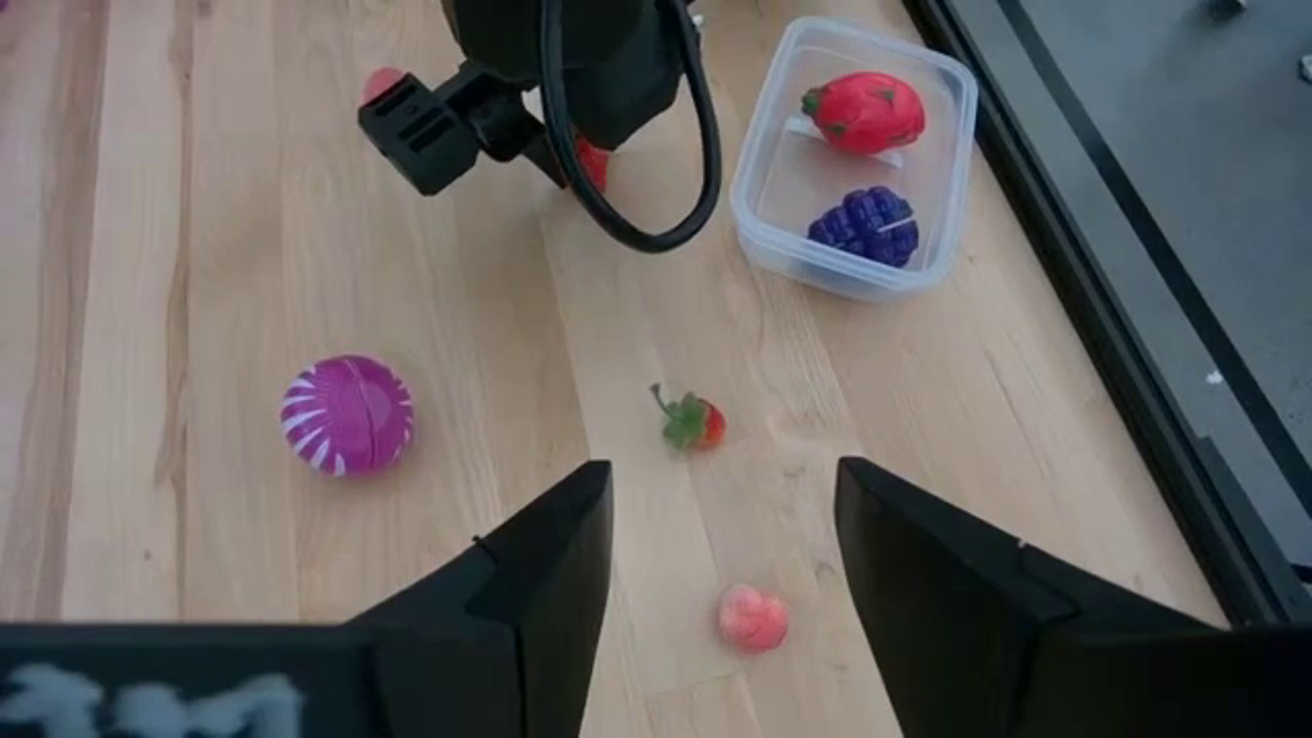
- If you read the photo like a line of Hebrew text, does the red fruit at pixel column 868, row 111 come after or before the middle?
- Before
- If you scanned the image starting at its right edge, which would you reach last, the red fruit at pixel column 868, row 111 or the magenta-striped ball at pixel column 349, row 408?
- The magenta-striped ball
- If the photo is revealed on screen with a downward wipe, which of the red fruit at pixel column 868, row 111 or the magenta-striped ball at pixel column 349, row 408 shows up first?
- The red fruit
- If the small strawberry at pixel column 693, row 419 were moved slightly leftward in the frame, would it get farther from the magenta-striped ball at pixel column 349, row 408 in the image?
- No
